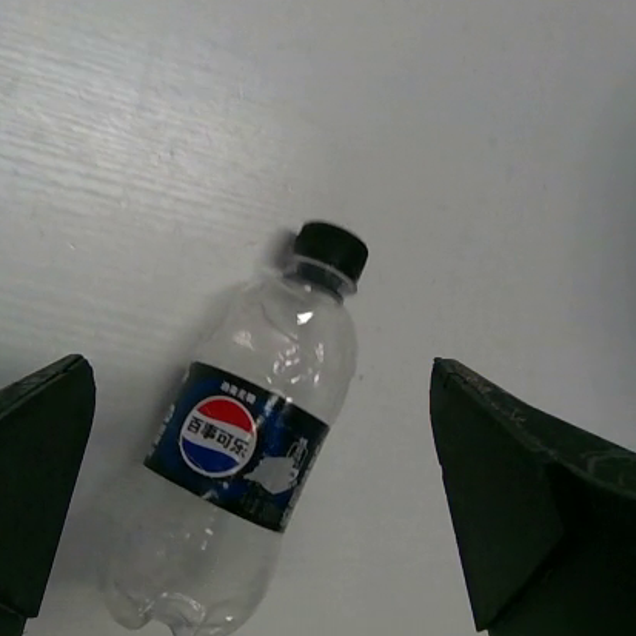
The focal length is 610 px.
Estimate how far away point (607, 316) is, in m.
0.334
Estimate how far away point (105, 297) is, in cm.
22.9
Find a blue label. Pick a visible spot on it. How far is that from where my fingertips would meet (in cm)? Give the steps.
Where the fingertips would meet: at (259, 371), depth ~ 14.9 cm
Blue label: at (236, 444), depth ~ 19.7 cm
Ahead = object depth - fingertip depth = 19.7 - 14.9 = 4.8 cm
Right of the fingertips ~ -0.9 cm
Down from the fingertips ~ 2.9 cm
Distance = sqrt(ahead**2 + right**2 + down**2) = sqrt(4.8**2 + (-0.9)**2 + 2.9**2) = 5.7 cm
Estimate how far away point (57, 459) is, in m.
0.126
